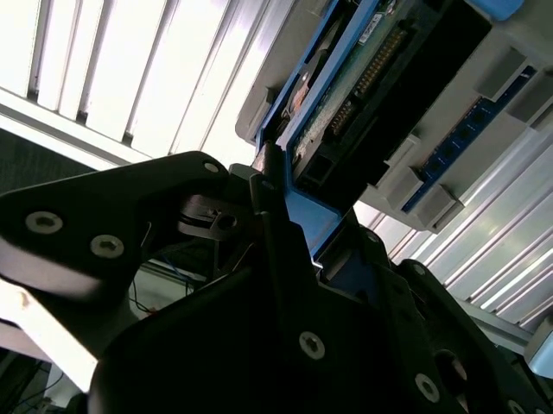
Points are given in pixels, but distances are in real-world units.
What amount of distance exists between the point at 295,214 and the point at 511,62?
0.220 m

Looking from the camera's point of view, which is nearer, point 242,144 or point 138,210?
point 138,210

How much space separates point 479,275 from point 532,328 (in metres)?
0.119

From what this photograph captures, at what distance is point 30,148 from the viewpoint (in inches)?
48.13

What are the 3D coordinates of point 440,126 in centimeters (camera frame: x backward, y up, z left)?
(-27.5, 6.4, -13.3)

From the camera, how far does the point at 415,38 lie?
106 mm

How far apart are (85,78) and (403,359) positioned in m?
0.298

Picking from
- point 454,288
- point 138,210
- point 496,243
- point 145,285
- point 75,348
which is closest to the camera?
point 75,348

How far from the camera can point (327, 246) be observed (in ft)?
0.449

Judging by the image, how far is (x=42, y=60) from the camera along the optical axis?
26.3 centimetres

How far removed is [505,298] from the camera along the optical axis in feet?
1.251

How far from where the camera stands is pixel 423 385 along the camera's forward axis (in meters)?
0.067

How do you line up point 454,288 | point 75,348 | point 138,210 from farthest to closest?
point 454,288
point 138,210
point 75,348

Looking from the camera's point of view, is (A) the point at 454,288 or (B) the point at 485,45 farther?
(A) the point at 454,288

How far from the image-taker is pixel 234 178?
115mm

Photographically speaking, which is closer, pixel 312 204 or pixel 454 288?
pixel 312 204

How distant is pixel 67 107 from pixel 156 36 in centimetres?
10.0

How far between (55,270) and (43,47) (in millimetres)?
273

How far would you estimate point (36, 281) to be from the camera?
6.4cm

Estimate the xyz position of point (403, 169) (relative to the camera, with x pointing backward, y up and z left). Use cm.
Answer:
(-29.2, 3.1, -10.9)

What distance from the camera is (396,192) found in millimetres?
296

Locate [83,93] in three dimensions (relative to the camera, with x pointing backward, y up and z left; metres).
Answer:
(-0.276, 0.091, 0.157)

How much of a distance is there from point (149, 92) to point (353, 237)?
0.224 m
